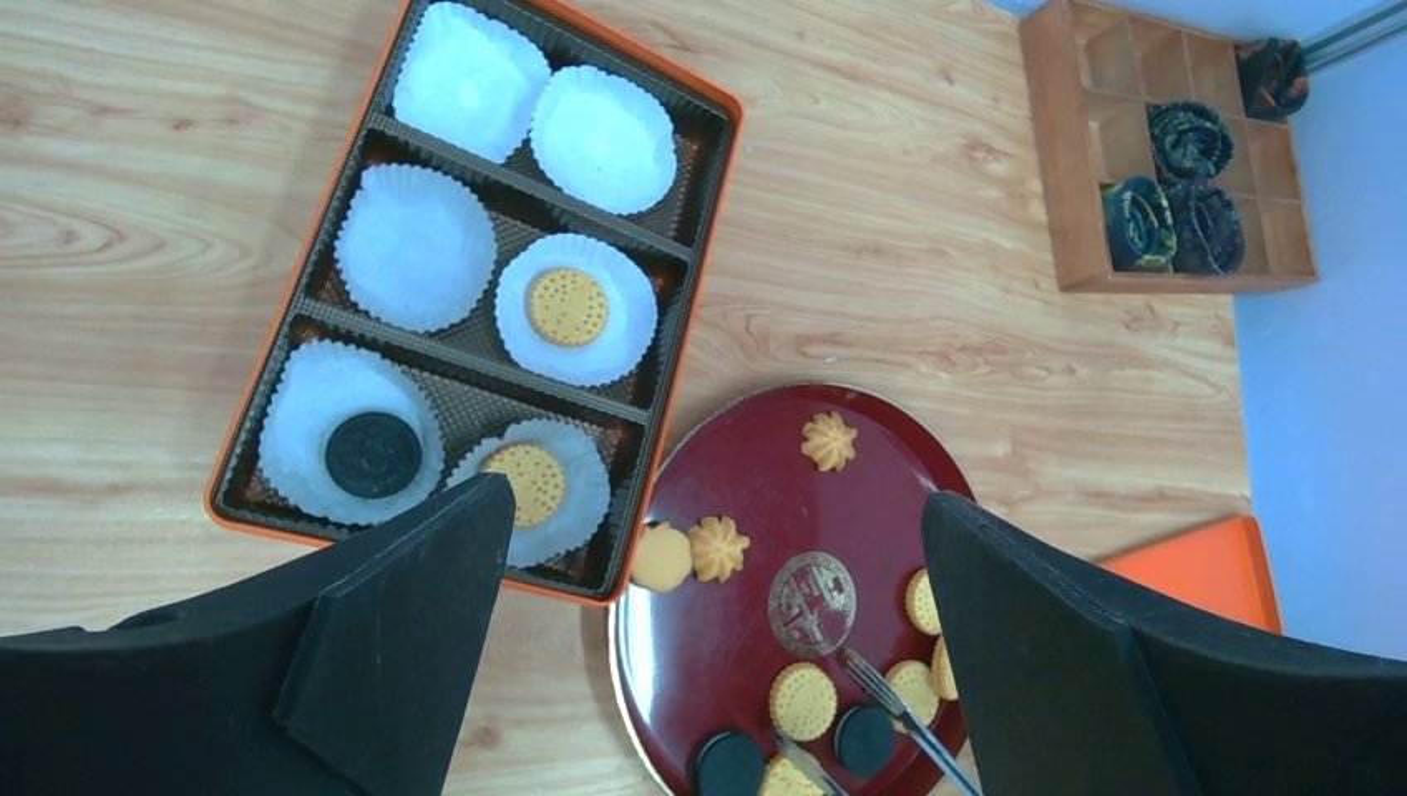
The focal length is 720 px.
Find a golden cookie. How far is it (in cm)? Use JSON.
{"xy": [569, 307], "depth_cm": 42.8}
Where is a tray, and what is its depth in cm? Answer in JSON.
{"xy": [485, 393], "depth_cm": 40.7}
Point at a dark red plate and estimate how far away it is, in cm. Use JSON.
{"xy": [701, 654], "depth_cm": 44.9}
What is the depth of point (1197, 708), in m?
0.06
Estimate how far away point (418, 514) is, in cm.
11.6
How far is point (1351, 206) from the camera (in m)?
0.73
